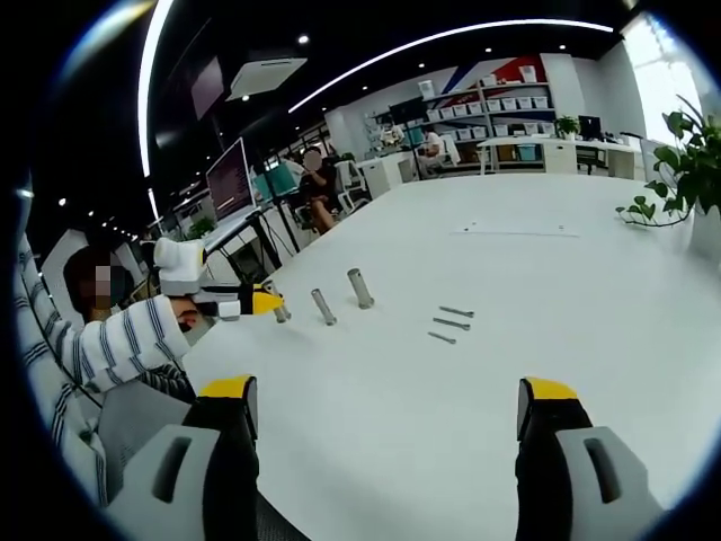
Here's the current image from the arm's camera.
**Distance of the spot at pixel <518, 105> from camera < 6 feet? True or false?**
false

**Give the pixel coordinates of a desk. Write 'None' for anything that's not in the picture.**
<390, 173>

